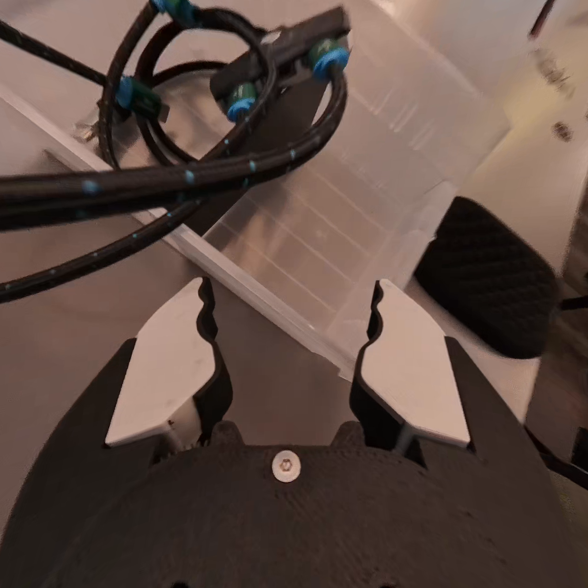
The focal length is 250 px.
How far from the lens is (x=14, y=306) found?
0.535ft

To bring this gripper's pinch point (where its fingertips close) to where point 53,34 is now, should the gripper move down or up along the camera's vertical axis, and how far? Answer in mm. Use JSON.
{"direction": "up", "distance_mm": 209}

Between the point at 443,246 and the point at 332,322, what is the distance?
0.139 m

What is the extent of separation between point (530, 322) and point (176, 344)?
0.329 m

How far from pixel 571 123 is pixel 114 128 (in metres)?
0.633

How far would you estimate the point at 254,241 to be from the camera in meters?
0.215

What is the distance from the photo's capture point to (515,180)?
0.324 meters

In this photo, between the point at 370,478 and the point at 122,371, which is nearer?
the point at 370,478

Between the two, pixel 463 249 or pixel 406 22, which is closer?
pixel 463 249

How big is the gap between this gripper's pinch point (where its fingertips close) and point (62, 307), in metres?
0.162

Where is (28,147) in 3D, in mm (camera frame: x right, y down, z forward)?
(-199, -109, 184)

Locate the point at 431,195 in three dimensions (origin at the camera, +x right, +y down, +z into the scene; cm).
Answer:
(12.7, -9.1, 22.8)

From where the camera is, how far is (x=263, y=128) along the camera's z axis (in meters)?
0.204

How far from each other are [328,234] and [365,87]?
0.121m

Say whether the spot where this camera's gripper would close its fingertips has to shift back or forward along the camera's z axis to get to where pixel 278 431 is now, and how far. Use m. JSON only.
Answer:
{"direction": "forward", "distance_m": 0.045}

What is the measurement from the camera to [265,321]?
0.203 m

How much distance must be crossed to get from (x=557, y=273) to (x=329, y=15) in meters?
0.371

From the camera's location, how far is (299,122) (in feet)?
0.685

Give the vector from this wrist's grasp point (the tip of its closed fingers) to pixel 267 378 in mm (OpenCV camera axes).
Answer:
(-20, 76, 51)

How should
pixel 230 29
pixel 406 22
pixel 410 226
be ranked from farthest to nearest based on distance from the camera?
pixel 406 22 > pixel 410 226 > pixel 230 29

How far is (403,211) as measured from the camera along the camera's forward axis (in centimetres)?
26.2

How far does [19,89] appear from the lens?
19.1 centimetres

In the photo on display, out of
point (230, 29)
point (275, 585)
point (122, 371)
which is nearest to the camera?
point (275, 585)

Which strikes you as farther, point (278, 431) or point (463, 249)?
point (463, 249)

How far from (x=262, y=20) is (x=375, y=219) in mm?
254

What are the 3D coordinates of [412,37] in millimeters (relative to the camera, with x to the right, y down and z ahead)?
(81, -176, 169)

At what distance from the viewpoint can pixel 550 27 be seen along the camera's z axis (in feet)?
1.620
